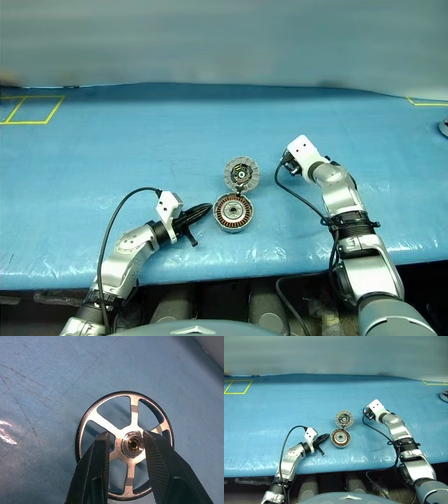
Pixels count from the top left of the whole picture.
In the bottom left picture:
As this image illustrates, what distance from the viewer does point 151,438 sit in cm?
8.5

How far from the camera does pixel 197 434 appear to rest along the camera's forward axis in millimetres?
198

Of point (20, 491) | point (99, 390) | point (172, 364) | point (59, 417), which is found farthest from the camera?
point (172, 364)

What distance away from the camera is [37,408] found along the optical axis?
10.7cm

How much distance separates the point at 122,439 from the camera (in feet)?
0.325

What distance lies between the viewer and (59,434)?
10.9 cm

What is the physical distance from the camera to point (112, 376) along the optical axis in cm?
15.9

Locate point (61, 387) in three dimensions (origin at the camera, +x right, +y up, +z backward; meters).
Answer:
(-0.044, 0.029, -0.123)

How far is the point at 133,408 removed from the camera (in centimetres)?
10.5

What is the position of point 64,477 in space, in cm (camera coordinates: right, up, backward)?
(-3.4, -4.2, -10.1)

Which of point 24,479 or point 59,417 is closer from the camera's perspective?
point 24,479

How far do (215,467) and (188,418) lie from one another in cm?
7.7

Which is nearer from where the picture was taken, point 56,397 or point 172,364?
point 56,397

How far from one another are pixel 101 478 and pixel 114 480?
0.202 feet

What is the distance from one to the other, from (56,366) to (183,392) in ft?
0.622

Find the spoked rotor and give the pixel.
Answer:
[99, 419]

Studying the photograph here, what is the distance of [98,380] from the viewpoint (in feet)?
0.480

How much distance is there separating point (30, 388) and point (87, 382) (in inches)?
2.02
